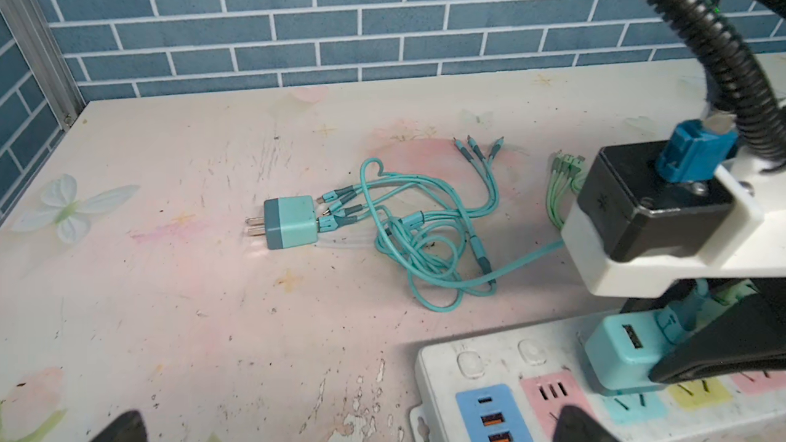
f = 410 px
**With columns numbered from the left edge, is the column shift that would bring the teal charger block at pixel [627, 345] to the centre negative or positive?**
Negative.

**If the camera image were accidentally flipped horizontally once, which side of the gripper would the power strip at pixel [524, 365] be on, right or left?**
Left.

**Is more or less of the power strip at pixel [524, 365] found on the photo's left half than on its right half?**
Less.

